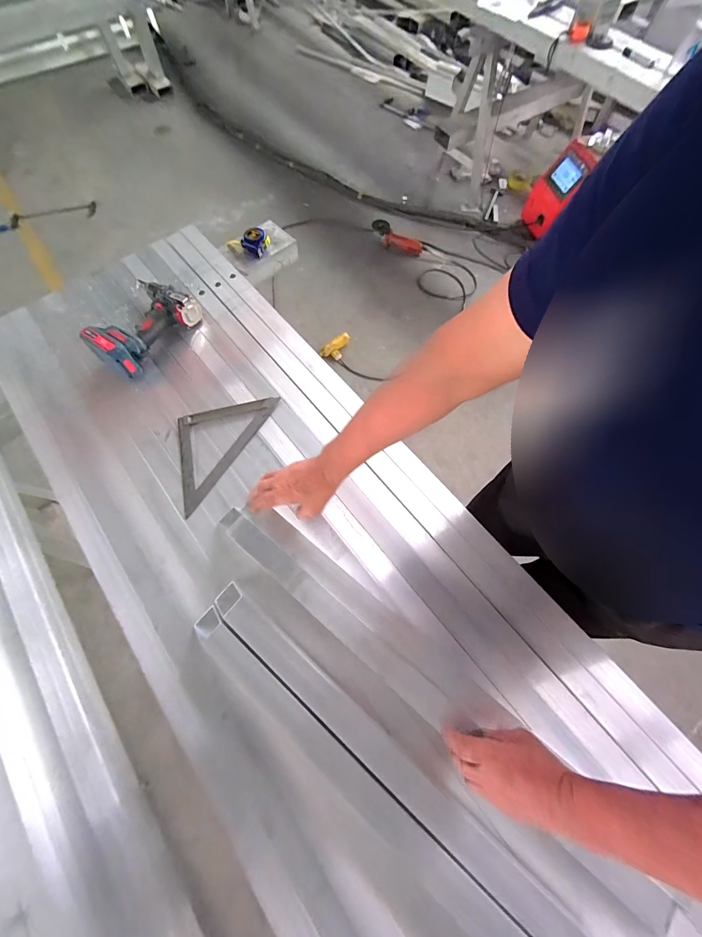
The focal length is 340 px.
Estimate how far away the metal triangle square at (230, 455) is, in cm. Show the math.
Endpoints: (279, 398), (184, 518)
Real size ≈ 29.8 cm
Size in pixels = √((279 − 184)² + (518 − 398)²) = 153 px
Distance = focal length × real size ÷ size in pixels = 340 × 29.8 ÷ 153 = 66.2 cm
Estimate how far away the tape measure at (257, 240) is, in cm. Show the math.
Endpoints: (261, 227), (245, 252)
Real size ≈ 8.0 cm
Size in pixels = √((261 − 245)² + (252 − 227)²) = 30 px
Distance = focal length × real size ÷ size in pixels = 340 × 8.0 ÷ 30 = 90.7 cm
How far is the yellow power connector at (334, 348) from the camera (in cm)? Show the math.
Endpoints: (320, 357), (349, 335)
Real size ≈ 16.5 cm
Size in pixels = √((349 − 320)² + (357 − 335)²) = 36 px
Distance = focal length × real size ÷ size in pixels = 340 × 16.5 ÷ 36 = 155.8 cm
